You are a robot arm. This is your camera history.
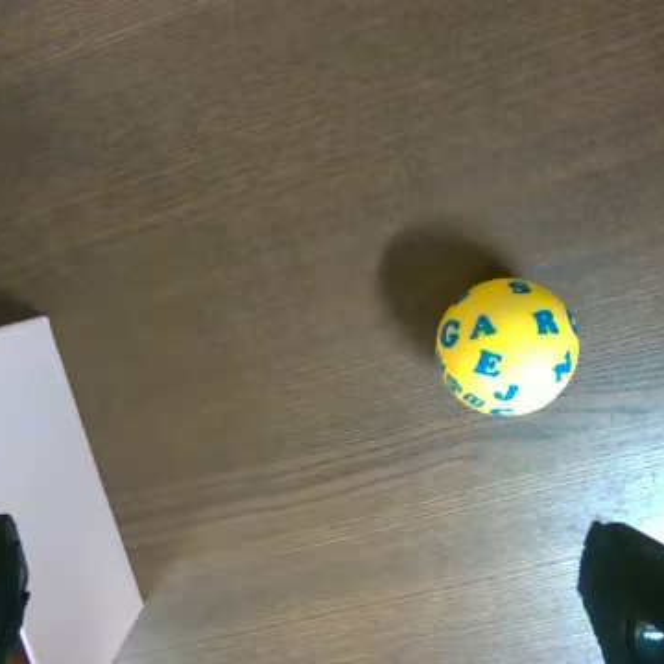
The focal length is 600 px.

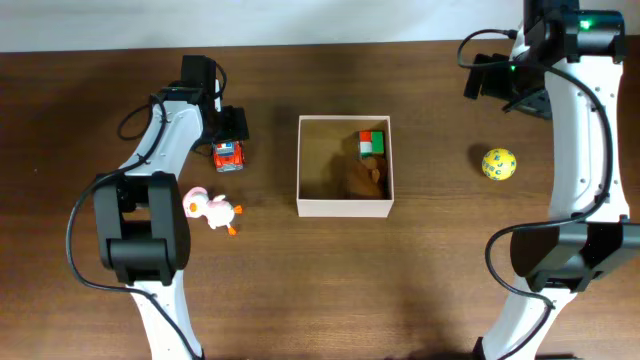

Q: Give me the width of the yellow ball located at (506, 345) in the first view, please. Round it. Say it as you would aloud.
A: Six centimetres.
